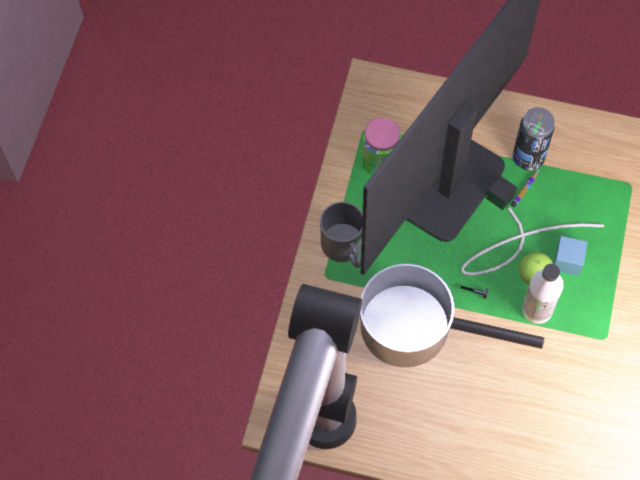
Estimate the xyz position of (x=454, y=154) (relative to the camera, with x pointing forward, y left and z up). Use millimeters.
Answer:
(2382, -246, 156)

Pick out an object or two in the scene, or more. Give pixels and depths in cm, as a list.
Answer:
- jar [378, 142]: 247.0 cm
- monitor [440, 143]: 234.1 cm

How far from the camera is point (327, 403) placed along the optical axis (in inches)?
85.68

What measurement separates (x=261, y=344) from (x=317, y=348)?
1.43 metres

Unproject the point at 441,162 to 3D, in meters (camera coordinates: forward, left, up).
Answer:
(2.434, -0.227, 0.145)

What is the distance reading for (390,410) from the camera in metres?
2.38

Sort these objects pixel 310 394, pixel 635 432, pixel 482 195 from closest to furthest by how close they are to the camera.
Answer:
pixel 310 394, pixel 635 432, pixel 482 195

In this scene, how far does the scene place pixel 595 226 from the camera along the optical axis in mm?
2520

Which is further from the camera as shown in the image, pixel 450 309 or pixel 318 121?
pixel 318 121

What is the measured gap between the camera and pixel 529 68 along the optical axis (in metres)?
3.64

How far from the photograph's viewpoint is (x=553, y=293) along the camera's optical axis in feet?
7.62

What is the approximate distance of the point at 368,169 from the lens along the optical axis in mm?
2559

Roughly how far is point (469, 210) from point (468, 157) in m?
0.12

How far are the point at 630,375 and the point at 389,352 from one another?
1.479 feet

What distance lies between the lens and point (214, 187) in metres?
3.49

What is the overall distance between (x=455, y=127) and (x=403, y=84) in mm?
389

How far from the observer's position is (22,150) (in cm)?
347.9

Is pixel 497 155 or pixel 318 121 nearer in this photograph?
pixel 497 155
